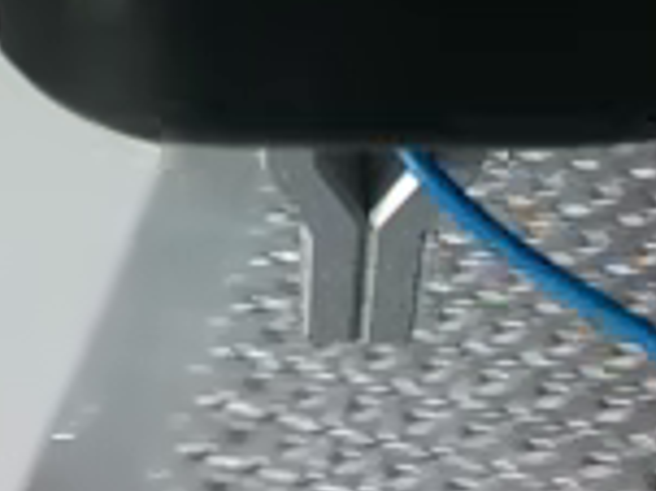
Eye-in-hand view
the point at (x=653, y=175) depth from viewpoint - 47.5 centimeters
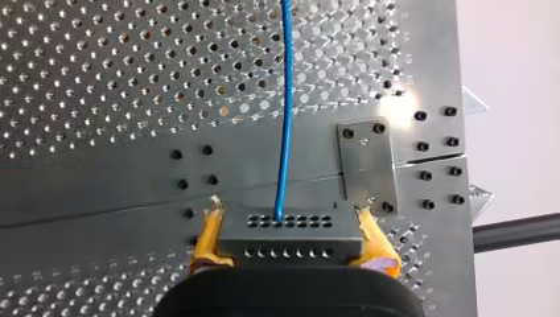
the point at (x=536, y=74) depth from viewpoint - 40.7 centimeters
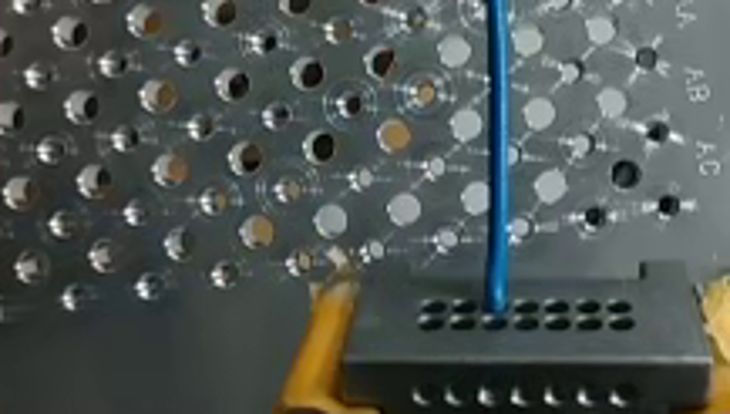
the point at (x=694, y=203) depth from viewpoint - 26.2 centimeters
